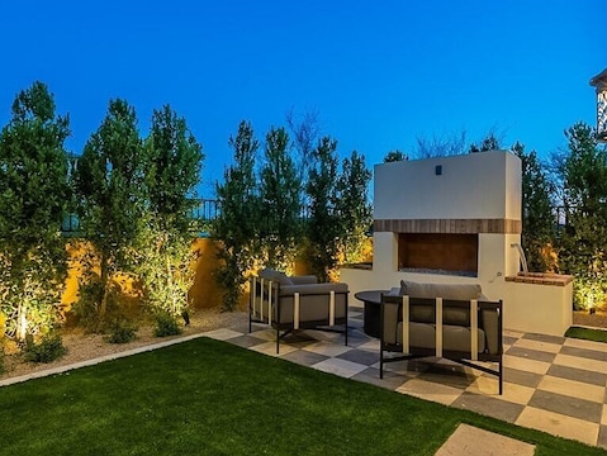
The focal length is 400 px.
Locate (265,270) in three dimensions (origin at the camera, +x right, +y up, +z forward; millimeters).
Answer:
(-573, -620, 5823)

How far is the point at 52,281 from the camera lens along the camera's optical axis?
495 centimetres

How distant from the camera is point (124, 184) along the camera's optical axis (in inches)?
226

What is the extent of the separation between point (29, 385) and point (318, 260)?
6385 millimetres

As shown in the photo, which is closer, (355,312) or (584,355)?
(584,355)

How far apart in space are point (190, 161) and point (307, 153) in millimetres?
5309

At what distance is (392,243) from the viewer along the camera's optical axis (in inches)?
309

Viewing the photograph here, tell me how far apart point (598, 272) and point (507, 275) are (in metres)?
2.39

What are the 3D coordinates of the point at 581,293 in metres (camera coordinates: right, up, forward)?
(5.18, -1.22, 7.83)

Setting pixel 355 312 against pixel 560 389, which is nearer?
pixel 560 389

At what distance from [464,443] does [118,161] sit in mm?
5391

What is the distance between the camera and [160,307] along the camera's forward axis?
20.2 ft

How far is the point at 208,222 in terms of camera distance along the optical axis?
7.50m

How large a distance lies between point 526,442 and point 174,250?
16.8 ft

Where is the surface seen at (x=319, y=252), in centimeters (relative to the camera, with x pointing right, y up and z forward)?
(36, -57, 927)

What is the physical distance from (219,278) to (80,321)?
2.56 meters

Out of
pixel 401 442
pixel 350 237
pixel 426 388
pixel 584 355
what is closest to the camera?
pixel 401 442

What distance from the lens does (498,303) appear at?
382 cm

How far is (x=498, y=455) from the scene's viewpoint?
2.82m

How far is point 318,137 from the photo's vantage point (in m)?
11.7

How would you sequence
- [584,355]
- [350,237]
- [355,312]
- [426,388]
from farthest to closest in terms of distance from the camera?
[350,237] → [355,312] → [584,355] → [426,388]

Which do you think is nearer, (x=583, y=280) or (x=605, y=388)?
(x=605, y=388)

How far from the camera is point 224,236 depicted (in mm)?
7685
